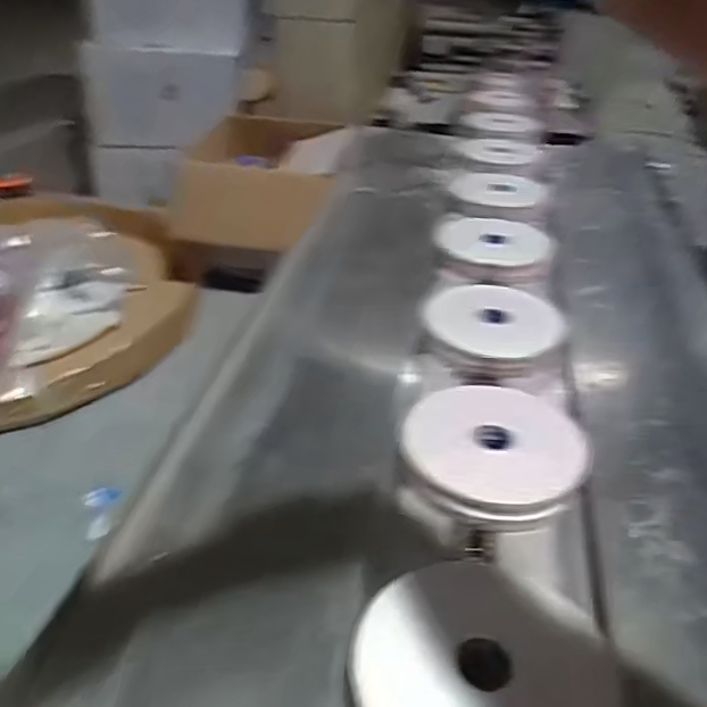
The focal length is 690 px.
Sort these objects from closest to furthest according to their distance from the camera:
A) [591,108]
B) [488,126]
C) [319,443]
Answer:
[319,443]
[488,126]
[591,108]

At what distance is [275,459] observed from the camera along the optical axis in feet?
2.206

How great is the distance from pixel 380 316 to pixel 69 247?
62.8 centimetres

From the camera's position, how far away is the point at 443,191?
4.310 ft

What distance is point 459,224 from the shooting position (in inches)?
46.57

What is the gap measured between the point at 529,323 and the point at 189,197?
2.057ft

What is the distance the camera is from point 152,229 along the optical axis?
54.07 inches

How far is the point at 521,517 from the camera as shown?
0.629 m

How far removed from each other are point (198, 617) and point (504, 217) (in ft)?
2.923

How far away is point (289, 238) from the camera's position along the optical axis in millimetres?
1222

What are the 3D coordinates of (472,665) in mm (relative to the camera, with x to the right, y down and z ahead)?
(85, 224, 492)

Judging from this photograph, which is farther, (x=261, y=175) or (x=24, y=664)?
(x=261, y=175)

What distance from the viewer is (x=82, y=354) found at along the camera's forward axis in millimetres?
1125

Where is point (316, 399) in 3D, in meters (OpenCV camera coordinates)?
(-0.042, 0.053, 0.789)

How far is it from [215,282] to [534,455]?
82.8 cm

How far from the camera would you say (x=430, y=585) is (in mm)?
535

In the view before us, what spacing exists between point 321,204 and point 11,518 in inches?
26.86

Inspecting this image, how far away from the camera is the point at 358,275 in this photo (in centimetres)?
110.2

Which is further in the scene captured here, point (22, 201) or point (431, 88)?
point (431, 88)

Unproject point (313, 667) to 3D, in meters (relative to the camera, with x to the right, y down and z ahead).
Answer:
(-0.029, 0.224, 0.488)

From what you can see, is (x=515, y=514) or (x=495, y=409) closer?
(x=515, y=514)

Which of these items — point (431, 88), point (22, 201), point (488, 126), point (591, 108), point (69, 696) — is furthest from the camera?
point (591, 108)

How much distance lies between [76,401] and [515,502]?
26.65 inches
